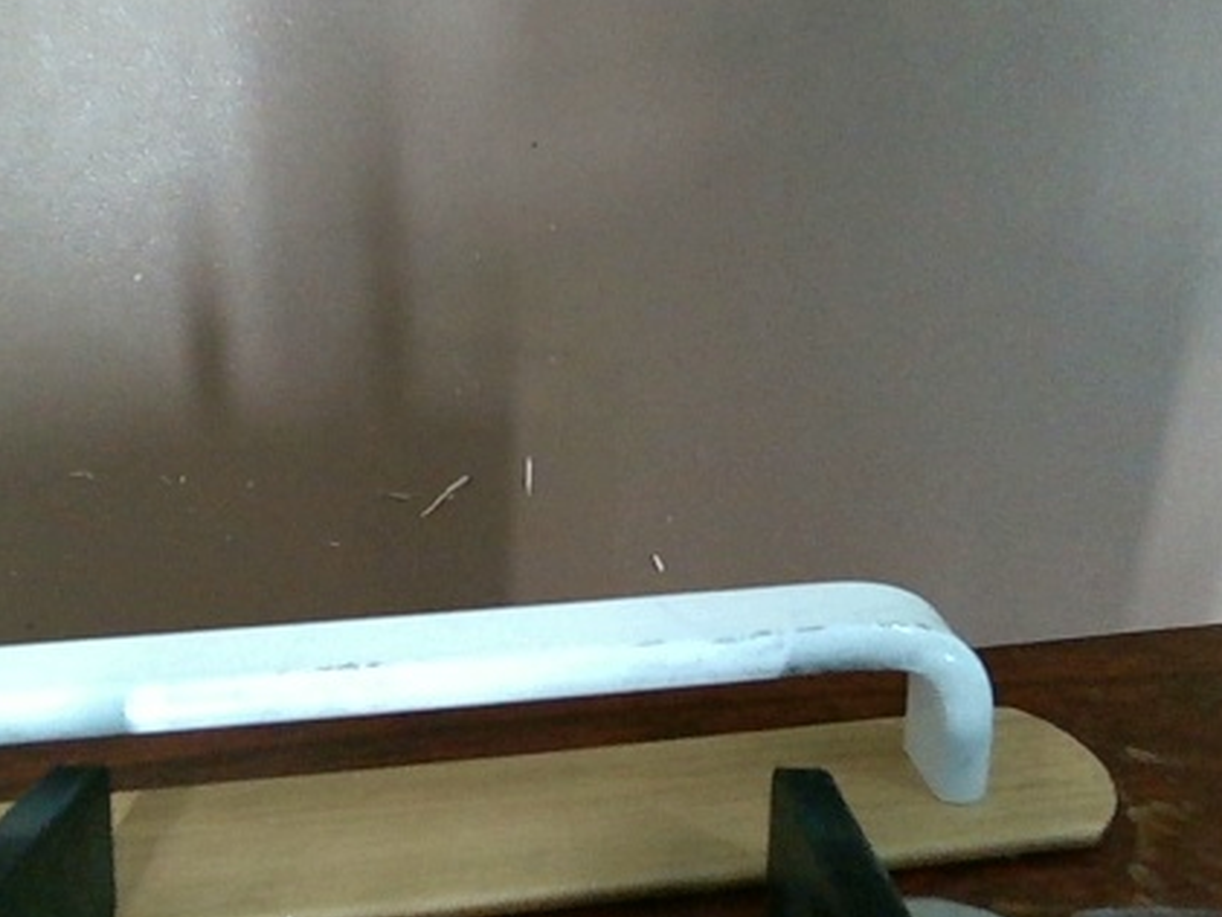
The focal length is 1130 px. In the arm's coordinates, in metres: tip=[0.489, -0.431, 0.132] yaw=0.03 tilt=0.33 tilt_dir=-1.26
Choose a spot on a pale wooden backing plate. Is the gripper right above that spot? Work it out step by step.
Pale wooden backing plate: pixel (303, 854)
Spot straight below the gripper: (443, 797)
Offset right in the image ≈ -0.020 m
Offset up in the image ≈ -0.003 m
Image right, in the arm's axes = (cos(yaw), sin(yaw)) = (cos(0.03), sin(0.03)) = (1.000, 0.030)
Image up, in the arm's axes = (-sin(yaw), cos(yaw)) = (-0.030, 1.000)
Move = offset right × image right + offset up × image up = -0.020 × (1.000, 0.030) + (-0.003) × (-0.030, 1.000) = (-0.020, -0.004) m
Target = tip + move = (0.489, -0.431) + (-0.020, -0.004) = (0.469, -0.435) m
Distance to move = √((-0.020)² + (-0.004)²) = 0.02040 m
Lined up (within 0.02 m)? 0.02040 ≥ 0.02, so no
